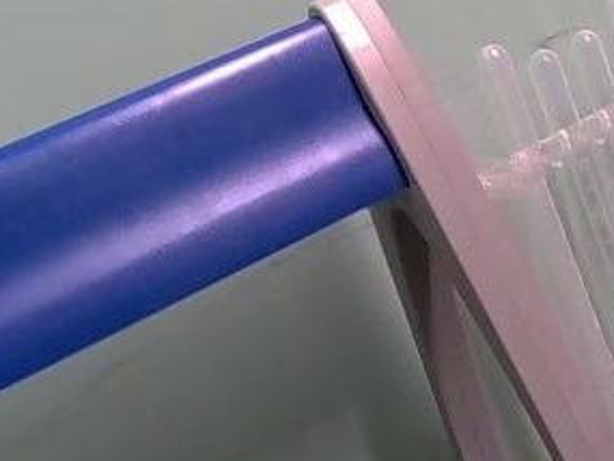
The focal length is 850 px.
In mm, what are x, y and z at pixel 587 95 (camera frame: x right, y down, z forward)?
(160, -77, 470)

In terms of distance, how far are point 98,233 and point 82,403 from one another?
18.8 centimetres

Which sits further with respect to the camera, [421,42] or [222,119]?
[421,42]

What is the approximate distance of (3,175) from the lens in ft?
0.885

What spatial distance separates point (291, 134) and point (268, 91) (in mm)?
16

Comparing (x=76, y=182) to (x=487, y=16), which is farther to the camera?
(x=487, y=16)

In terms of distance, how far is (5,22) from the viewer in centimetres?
42.6

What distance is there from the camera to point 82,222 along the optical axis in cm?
27.0

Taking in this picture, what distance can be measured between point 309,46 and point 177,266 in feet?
0.284

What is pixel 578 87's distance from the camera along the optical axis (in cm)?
47.4

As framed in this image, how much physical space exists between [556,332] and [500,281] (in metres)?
0.030

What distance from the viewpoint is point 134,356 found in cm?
43.7

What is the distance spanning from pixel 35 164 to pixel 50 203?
0.51 inches

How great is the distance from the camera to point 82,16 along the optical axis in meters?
0.434

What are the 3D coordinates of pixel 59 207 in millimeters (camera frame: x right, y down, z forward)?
(-74, -7, 270)

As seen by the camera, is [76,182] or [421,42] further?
[421,42]

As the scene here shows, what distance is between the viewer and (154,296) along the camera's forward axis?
274 mm

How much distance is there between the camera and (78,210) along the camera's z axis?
271 millimetres

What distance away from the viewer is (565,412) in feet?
1.006

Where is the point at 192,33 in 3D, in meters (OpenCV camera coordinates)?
(-0.057, -0.101, 0.446)

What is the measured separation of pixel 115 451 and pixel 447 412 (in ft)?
0.548
